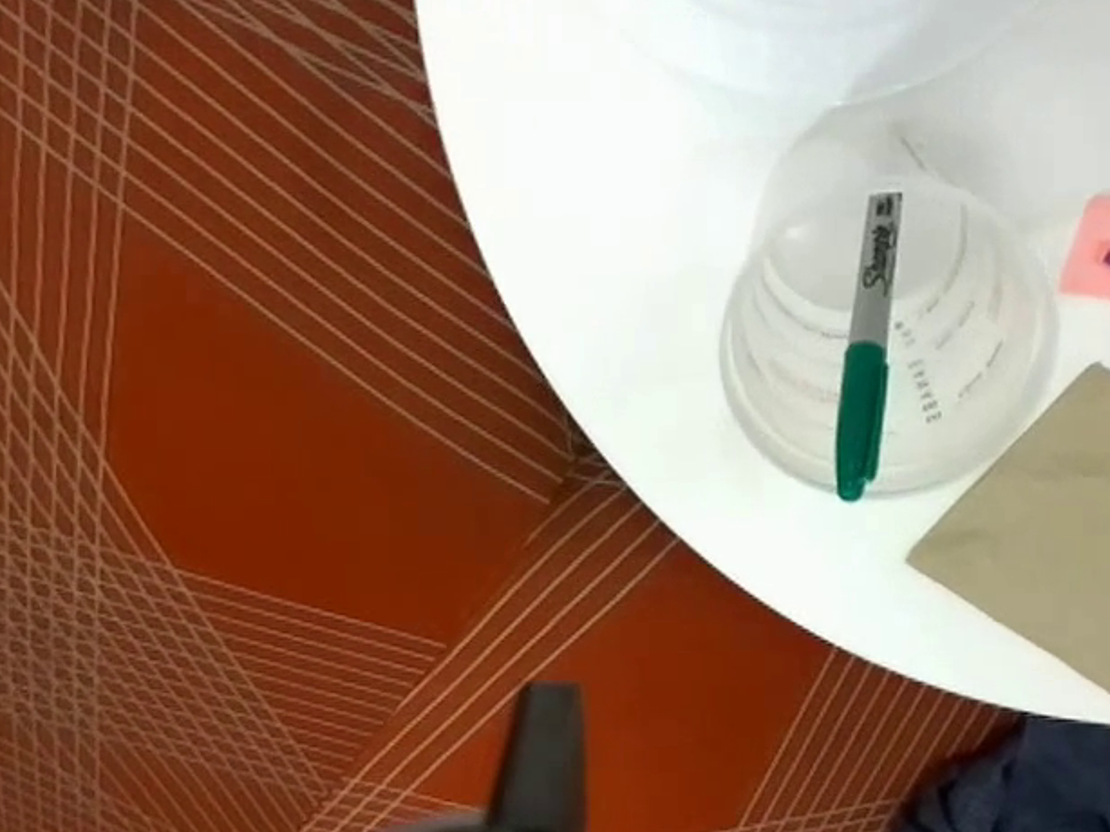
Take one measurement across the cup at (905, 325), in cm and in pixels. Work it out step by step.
True size ≈ 9.8 cm
Edges: (743, 269), (1040, 372)
Size in pixels = √((1040 − 743)² + (372 − 269)²) = 314 px
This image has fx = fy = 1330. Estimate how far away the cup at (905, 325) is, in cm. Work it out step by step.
Distance = focal length × true size / size in pixels = 1330 × 9.8 / 314 = 41.5 cm
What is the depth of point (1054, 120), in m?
0.436
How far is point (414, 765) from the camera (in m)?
0.936
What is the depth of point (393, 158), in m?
0.711
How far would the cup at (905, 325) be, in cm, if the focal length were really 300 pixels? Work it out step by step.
Distance = focal length × true size / size in pixels = 300 × 9.8 / 314 = 9.4 cm
